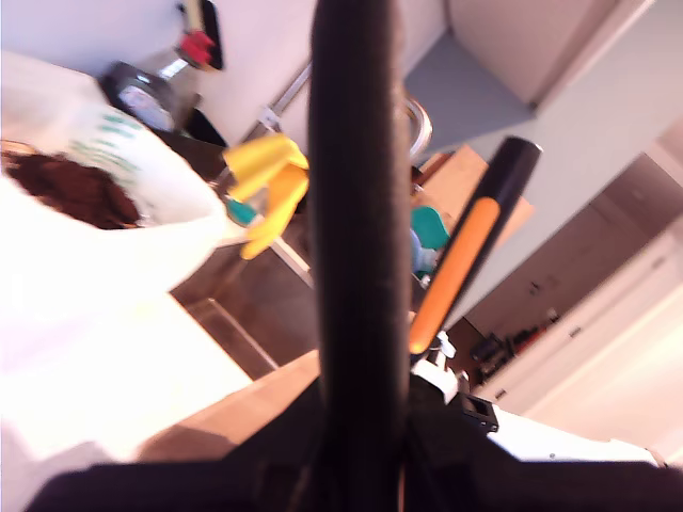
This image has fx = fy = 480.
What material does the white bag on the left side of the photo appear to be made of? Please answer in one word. Plastic
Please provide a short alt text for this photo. A tilted, close-up view past a dark upright bar shows an orange-and-black bar, a bright yellow item and a white bag with dark brown contents.
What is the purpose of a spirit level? A spirit level is used to check whether a surface is perfectly horizontal or vertical.
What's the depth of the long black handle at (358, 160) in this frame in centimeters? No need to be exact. 7 centimeters
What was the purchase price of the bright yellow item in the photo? The purchase price of the yellow item cannot be determined from the photo.
